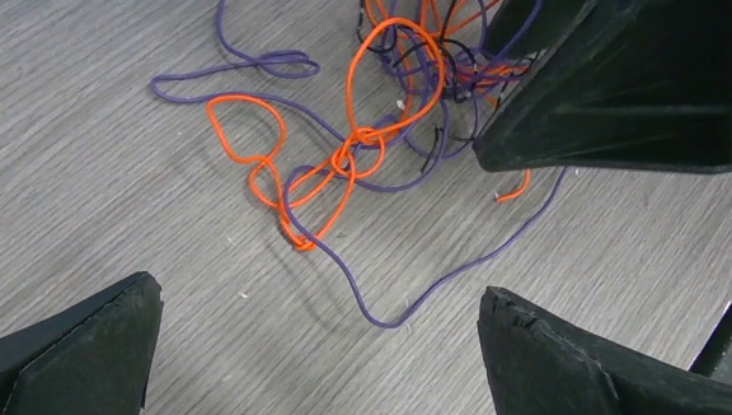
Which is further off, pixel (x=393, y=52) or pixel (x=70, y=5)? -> Pixel (x=393, y=52).
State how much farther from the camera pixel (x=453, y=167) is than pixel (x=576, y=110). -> 7.8 cm.
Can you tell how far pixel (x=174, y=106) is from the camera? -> 22.5 cm.
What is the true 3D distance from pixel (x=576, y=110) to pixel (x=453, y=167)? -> 8.4 cm.
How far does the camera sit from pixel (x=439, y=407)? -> 22.8 cm.
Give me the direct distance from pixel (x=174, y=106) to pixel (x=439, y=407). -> 16.7 cm.
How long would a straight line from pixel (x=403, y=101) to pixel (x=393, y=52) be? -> 2.5 cm.
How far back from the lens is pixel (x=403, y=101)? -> 26.1 cm.
